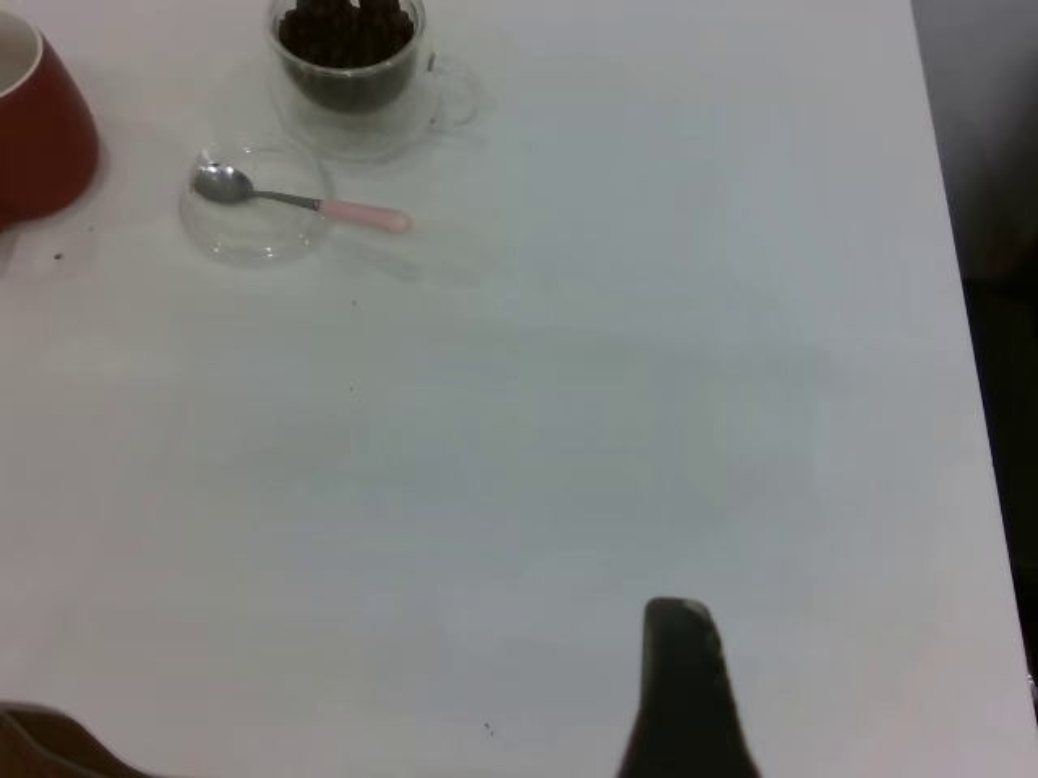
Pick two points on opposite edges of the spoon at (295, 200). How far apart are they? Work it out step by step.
Physical size ≈ 12.7 cm
Edge pixels: (195, 178), (409, 225)
Size in pixels = √((409 - 195)² + (225 - 178)²) = 219 px
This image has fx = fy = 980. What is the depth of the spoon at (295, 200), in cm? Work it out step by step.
Distance = focal length · physical size / size in pixels = 980 · 12.7 / 219 = 56.8 cm
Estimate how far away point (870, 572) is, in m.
0.487
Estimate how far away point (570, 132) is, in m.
0.614
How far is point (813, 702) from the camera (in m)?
0.456
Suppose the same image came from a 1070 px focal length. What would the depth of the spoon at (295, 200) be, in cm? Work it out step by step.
Distance = focal length · physical size / size in pixels = 1070 · 12.7 / 219 = 62.1 cm
